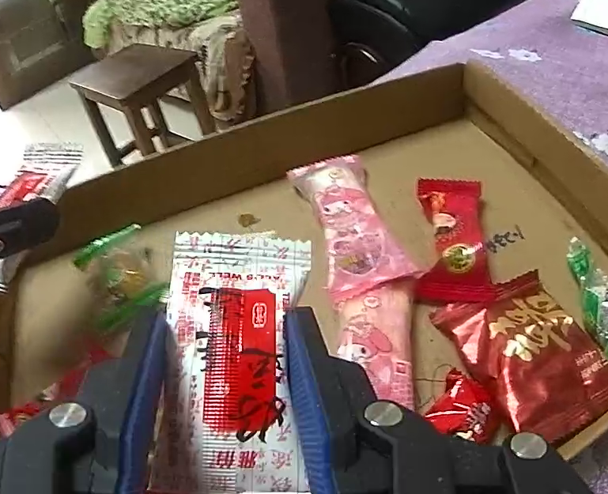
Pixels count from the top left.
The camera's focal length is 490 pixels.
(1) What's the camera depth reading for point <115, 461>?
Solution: 0.068 m
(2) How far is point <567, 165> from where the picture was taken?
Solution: 0.218 m
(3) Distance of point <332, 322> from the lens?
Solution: 0.203 m
